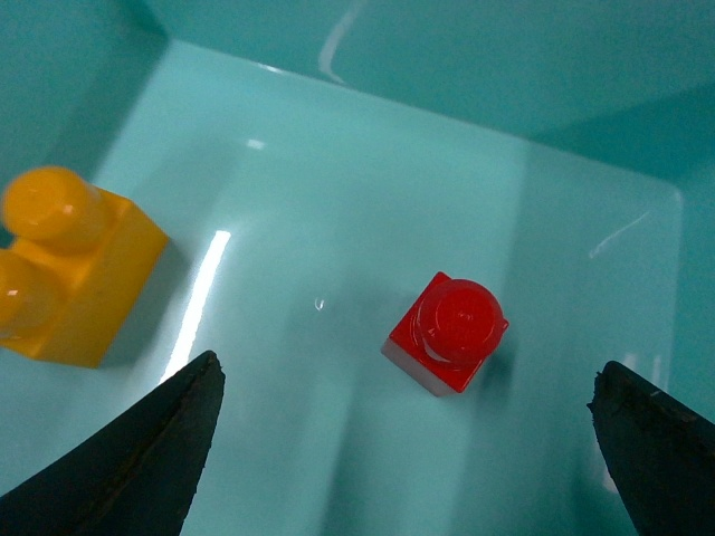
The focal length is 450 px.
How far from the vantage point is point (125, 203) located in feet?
0.515

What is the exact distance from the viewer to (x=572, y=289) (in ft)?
0.628

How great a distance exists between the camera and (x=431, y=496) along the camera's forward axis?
0.546ft

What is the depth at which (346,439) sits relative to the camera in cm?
17.1

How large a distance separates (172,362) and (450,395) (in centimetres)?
11.0

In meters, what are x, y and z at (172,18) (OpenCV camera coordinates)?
(-0.088, -0.120, 0.206)

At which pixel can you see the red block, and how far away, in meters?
[447, 331], 0.128 meters

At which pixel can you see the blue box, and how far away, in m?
[391,67], 0.193 m

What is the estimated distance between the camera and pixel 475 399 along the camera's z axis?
17.7 cm

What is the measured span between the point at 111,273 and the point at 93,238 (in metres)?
0.017

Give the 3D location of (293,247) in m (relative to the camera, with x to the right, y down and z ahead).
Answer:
(-0.030, -0.013, 0.192)

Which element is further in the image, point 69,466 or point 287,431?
point 287,431

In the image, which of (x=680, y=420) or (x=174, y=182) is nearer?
(x=680, y=420)

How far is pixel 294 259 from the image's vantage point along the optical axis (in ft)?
0.625

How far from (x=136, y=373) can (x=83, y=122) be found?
0.390 ft

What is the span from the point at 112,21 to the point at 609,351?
26.4 centimetres

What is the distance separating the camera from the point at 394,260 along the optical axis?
0.192 m

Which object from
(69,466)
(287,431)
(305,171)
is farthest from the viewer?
(305,171)

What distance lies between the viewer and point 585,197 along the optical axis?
0.203m
